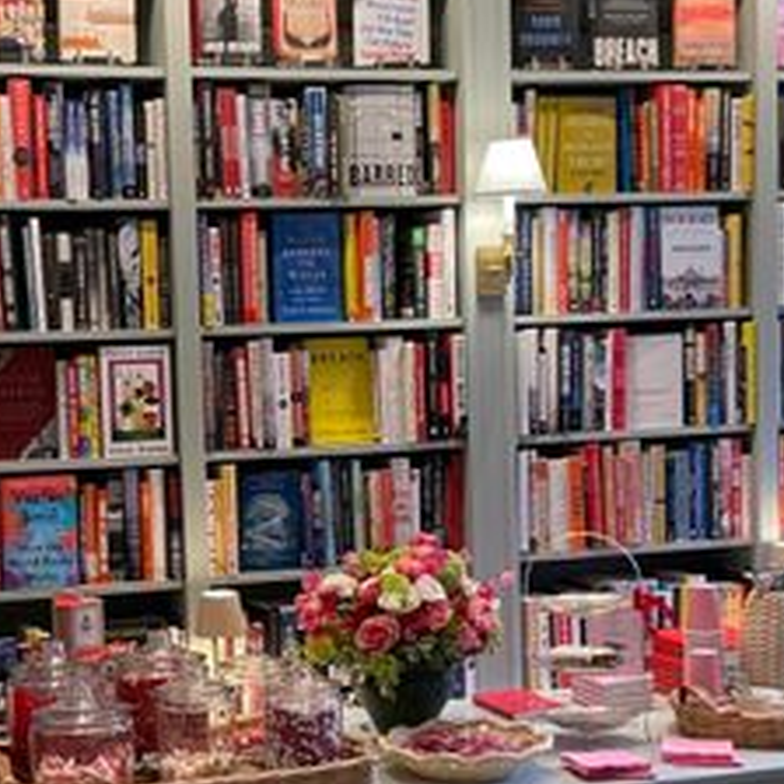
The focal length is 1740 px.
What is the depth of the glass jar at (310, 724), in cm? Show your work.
Edges: (300, 667), (300, 768)
Real size ≈ 18.0 cm
Size in pixels = 768 − 667 = 101 px
Distance from the camera = focal length × real size / size in pixels = 1740 × 18.0 / 101 = 310.1 cm
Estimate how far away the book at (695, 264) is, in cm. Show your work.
Edges: (692, 206), (691, 309)
Real size ≈ 25.6 cm
Size in pixels = √((692 − 691)² + (309 − 206)²) = 103 px
Distance from the camera = focal length × real size / size in pixels = 1740 × 25.6 / 103 = 432.5 cm
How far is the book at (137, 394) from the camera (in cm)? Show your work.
Edges: (135, 345), (137, 455)
Real size ≈ 24.8 cm
Size in pixels = √((137 − 135)² + (455 − 345)²) = 110 px
Distance from the camera = focal length × real size / size in pixels = 1740 × 24.8 / 110 = 392.3 cm
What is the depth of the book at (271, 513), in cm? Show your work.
Edges: (271, 466), (271, 572)
Real size ≈ 25.0 cm
Size in pixels = 572 − 466 = 106 px
Distance from the camera = focal length × real size / size in pixels = 1740 × 25.0 / 106 = 410.4 cm
